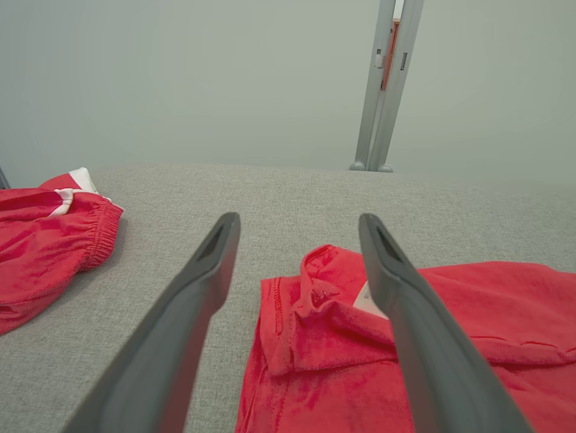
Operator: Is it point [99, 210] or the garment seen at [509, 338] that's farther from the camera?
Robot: Point [99, 210] is deeper.
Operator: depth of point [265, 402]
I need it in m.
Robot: Maybe 0.172 metres.
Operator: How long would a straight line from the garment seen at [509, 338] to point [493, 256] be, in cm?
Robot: Close to 11.3 centimetres.
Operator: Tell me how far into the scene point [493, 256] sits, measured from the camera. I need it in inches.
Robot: That's 11.1 inches.
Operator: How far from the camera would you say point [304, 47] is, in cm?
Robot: Looks like 61.5 centimetres.
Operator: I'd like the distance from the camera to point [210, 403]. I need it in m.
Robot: Roughly 0.180 metres.
